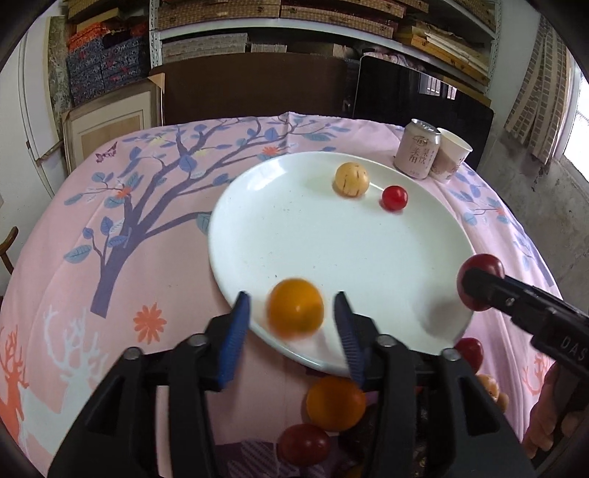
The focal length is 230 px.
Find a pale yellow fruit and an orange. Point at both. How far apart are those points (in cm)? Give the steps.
Pale yellow fruit: at (352, 179), depth ≈ 24.3 cm
Orange: at (295, 308), depth ≈ 12.0 cm
Offset in the image plane ≈ 12.6 cm
Depth offset = 24.3 - 12.0 = 12.3 cm
Straight-line distance = sqrt(offset in the image plane^2 + depth offset^2) = sqrt(12.6^2 + 12.3^2) = 17.6 cm
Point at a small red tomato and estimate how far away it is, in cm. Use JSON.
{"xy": [395, 198], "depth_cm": 23.8}
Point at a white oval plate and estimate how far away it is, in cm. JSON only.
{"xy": [331, 239], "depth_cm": 21.2}
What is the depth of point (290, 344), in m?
0.12
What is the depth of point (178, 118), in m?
0.82
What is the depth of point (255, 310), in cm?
14.1
